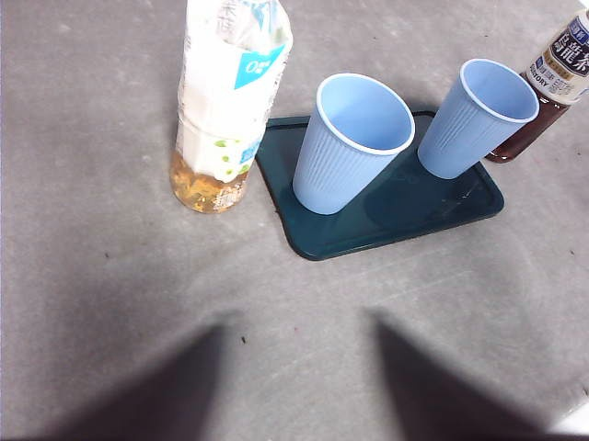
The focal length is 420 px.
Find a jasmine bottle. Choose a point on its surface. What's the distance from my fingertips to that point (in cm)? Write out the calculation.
Where the fingertips would meet: at (304, 321), depth ~ 12.3 cm
Jasmine bottle: at (226, 101), depth ~ 25.7 cm
Forward = object depth - fingertip depth = 25.7 - 12.3 = 13.4 cm
Right of the fingertips ~ -4.7 cm
Down from the fingertips ~ -10.3 cm
Distance = sqrt(forward**2 + right**2 + down**2) = sqrt(13.4**2 + (-4.7)**2 + (-10.3)**2) = 17.5 cm
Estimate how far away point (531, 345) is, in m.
0.40
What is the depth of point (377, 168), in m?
0.33
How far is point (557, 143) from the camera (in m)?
0.58
